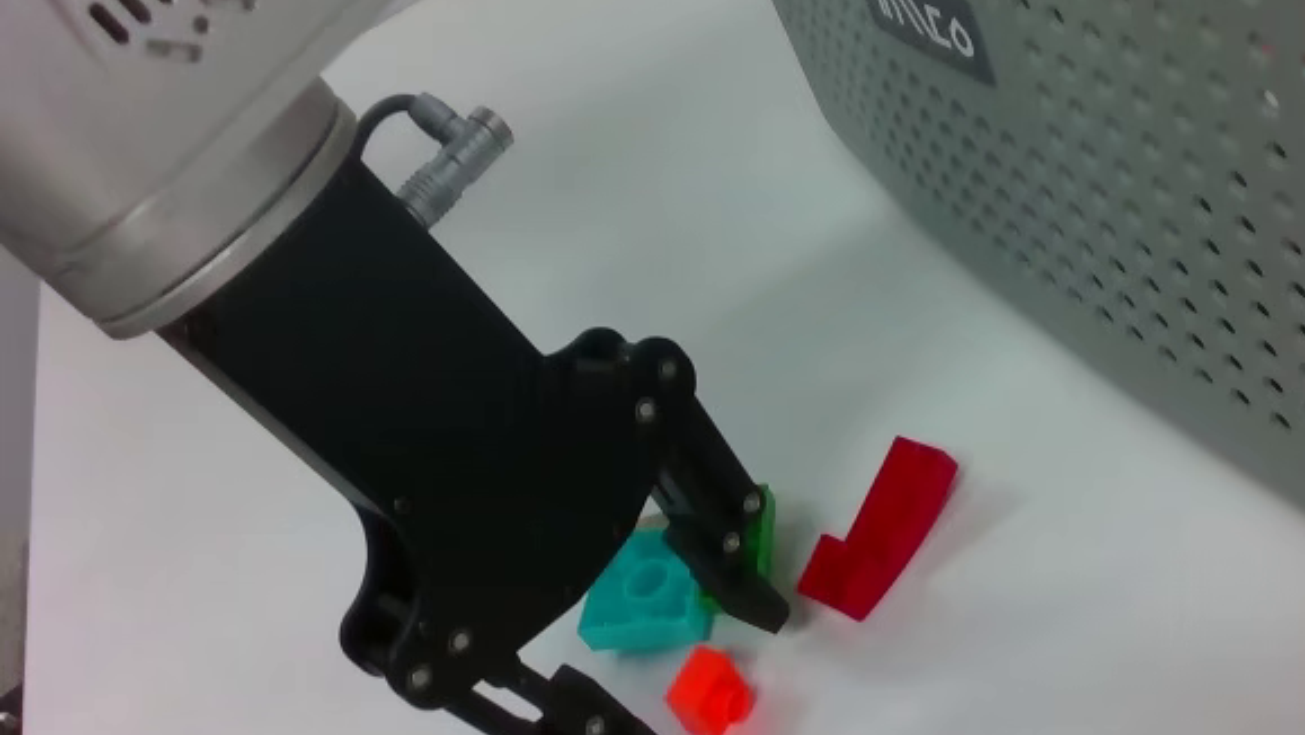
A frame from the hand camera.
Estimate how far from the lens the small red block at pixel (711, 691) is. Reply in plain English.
Relative to the camera, the small red block at pixel (711, 691) sits at a depth of 31.3 cm.
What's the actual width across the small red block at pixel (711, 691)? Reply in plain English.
The real-world width of the small red block at pixel (711, 691) is close to 1.9 cm.
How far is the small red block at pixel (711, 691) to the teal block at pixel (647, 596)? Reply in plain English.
distance from the small red block at pixel (711, 691) to the teal block at pixel (647, 596) is roughly 3.5 cm
